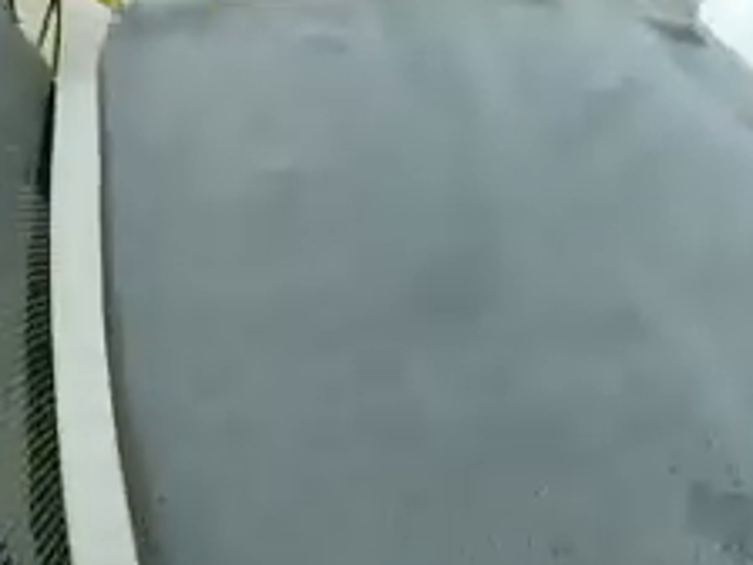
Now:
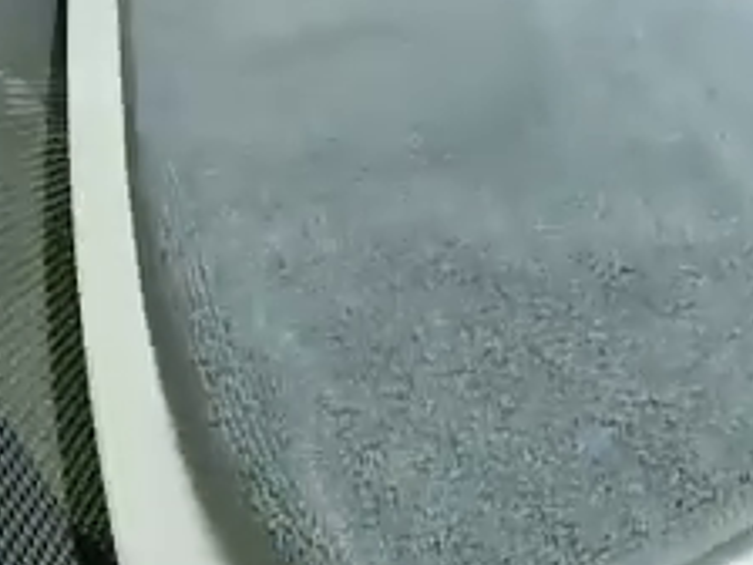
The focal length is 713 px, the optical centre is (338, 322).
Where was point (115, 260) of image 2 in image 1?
[89, 387]
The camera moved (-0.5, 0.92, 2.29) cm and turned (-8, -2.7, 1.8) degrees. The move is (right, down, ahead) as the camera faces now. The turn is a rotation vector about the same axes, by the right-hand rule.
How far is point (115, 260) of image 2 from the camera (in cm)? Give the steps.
Match in image 1: (89, 387)
Lens distortion: too large to triangulate
Estimated depth ≈ 18.1 cm
